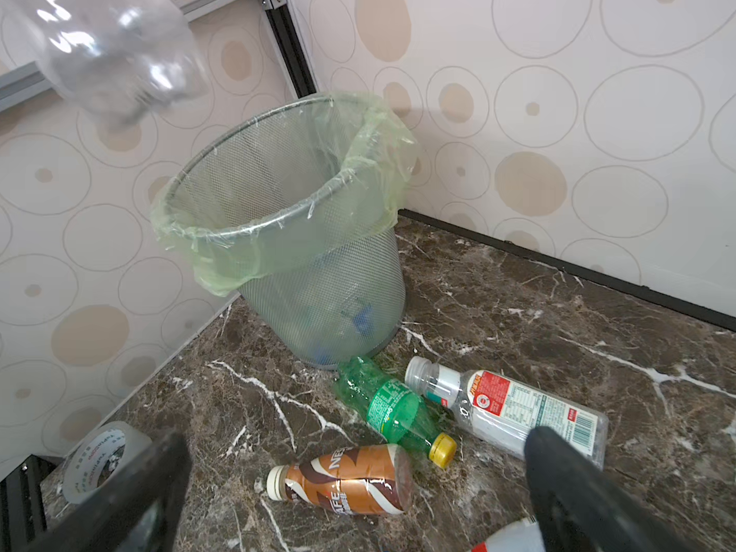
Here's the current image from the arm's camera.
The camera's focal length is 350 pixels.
Holding the red-white label bottle at (515, 415) still, which way must the gripper be shifted, left or right as the camera sees it, to end up at the red-white label bottle at (515, 415)? right
If the brown bottle at (345, 484) were pushed toward the right edge of the photo, would it get horizontally farther from the red-white label bottle at (515, 415)? no
